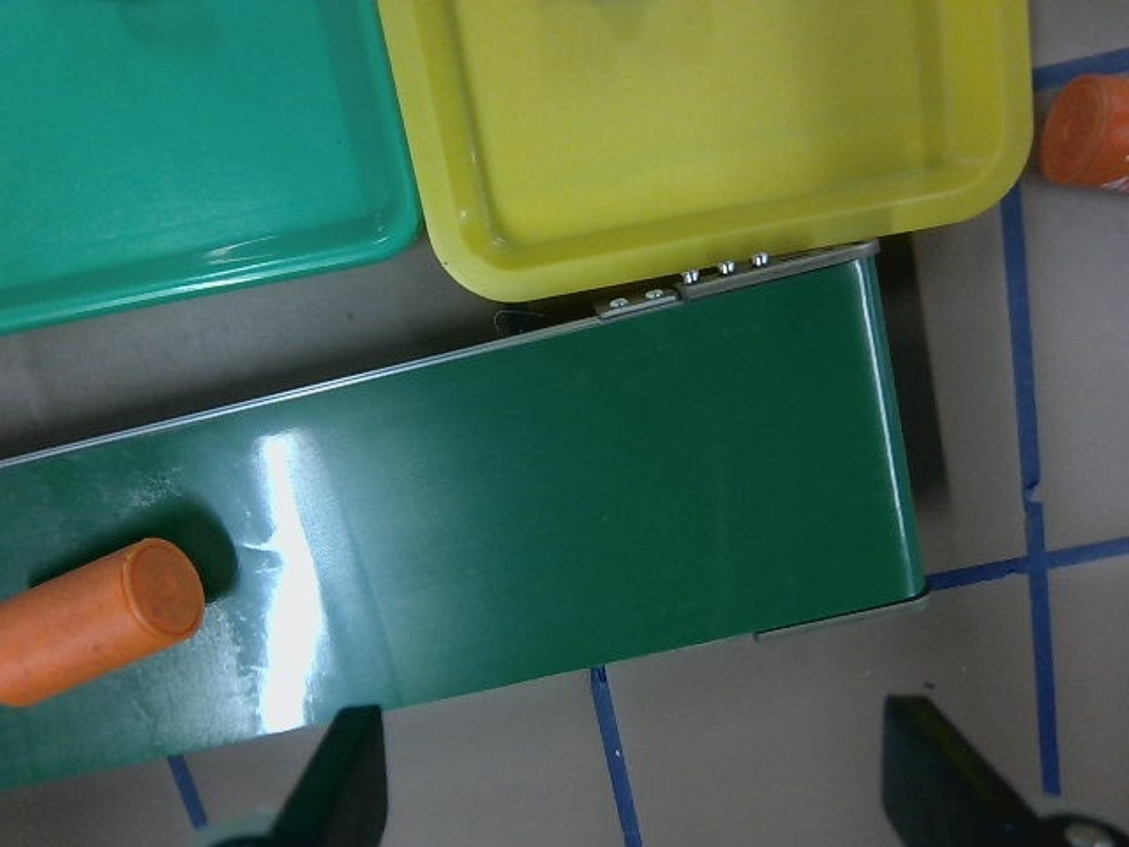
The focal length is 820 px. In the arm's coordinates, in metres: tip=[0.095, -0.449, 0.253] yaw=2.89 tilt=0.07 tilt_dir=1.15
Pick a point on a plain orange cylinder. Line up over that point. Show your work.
Plain orange cylinder: at (131, 604)
Where the gripper would land: (602, 477)
Offset right in the image ≈ -0.193 m
Offset up in the image ≈ -0.042 m
Image right, in the arm's axes = (cos(yaw), sin(yaw)) = (cos(2.89), sin(2.89)) = (-0.969, 0.249)
Image up, in the arm's axes = (-sin(yaw), cos(yaw)) = (-0.249, -0.969)
Move = offset right * image right + offset up * image up = -0.193 * (-0.969, 0.249) + (-0.042) * (-0.249, -0.969) = (0.197, -0.007) m
Goal = tip + move = (0.095, -0.449) + (0.197, -0.007) = (0.292, -0.456) m
Distance to move = sqrt(0.197^2 + (-0.007)^2) = 0.197 m
Already lined up (within 0.02 m)? 0.197 >= 0.02, so no
